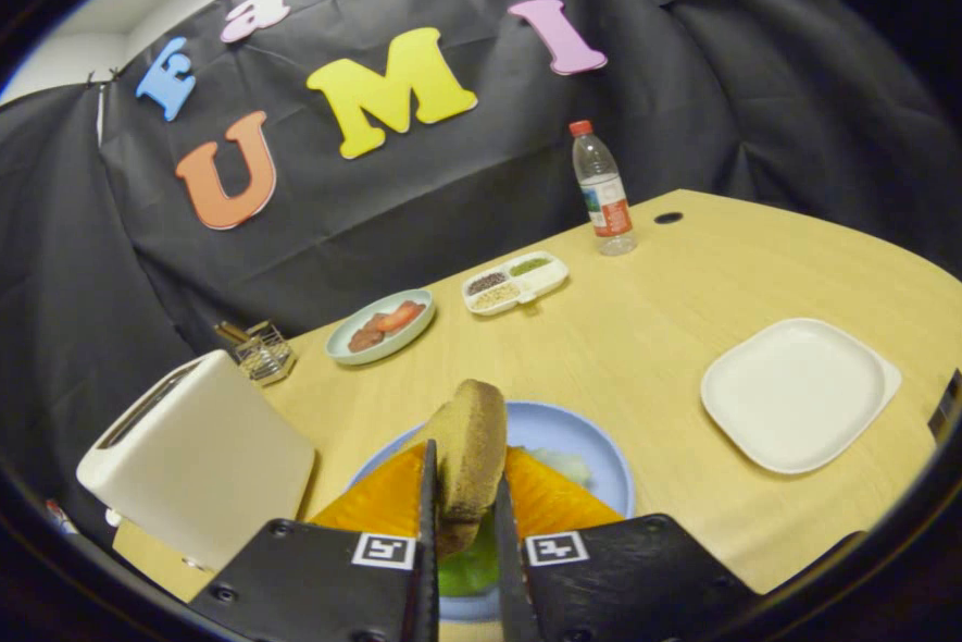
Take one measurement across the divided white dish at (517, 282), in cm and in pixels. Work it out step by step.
Actual size ≈ 17.3 cm
Opposite edges: (466, 305), (563, 262)
Apparent size = sqrt((563 - 466)^2 + (305 - 262)^2) = 106 px
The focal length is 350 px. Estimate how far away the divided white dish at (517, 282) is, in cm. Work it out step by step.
Distance from the camera = focal length * actual size / apparent size = 350 * 17.3 / 106 = 57.1 cm
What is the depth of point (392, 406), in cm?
36.3
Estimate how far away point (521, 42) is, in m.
0.686
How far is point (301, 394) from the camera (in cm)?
47.0
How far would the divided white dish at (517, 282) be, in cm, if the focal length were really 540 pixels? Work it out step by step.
Distance from the camera = focal length * actual size / apparent size = 540 * 17.3 / 106 = 88.1 cm
